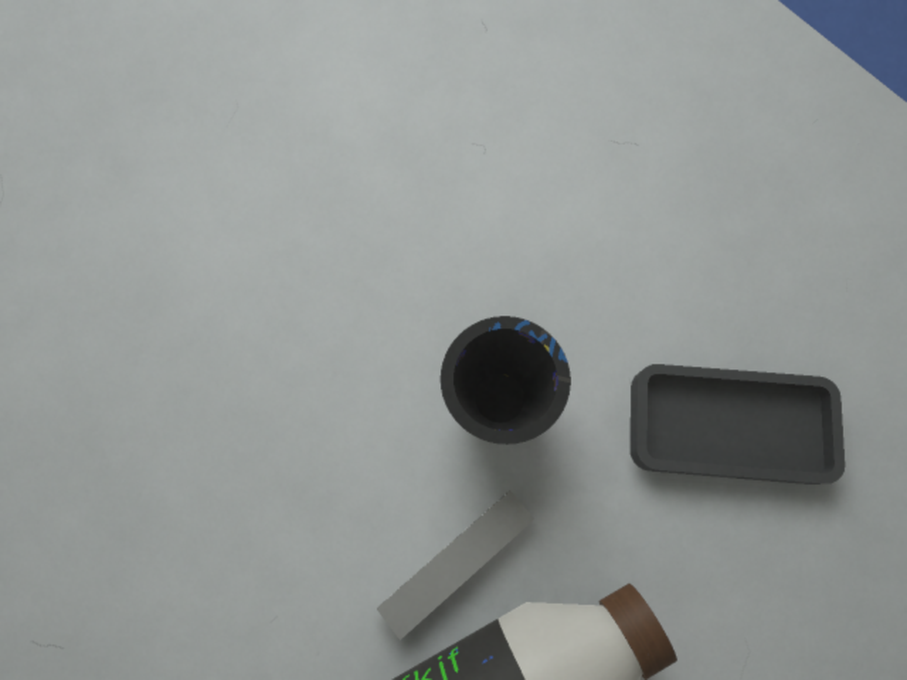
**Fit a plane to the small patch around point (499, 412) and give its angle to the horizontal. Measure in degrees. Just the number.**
1

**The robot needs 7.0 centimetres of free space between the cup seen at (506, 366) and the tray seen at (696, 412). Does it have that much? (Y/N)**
N.

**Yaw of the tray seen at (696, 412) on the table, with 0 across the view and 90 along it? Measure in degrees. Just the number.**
5

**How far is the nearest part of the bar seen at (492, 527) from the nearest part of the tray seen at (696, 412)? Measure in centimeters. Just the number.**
5.0

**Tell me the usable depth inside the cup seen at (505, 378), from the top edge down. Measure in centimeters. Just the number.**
4.7

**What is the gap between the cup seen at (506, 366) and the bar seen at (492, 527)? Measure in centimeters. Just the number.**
2.2

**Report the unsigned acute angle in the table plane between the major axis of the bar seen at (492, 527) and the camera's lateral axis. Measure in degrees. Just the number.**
40

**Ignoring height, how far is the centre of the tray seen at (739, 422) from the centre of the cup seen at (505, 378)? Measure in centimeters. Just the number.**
10.0

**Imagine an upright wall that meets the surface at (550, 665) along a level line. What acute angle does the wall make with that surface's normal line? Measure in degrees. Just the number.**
24

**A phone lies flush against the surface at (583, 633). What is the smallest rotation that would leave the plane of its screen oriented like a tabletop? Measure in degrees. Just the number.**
46

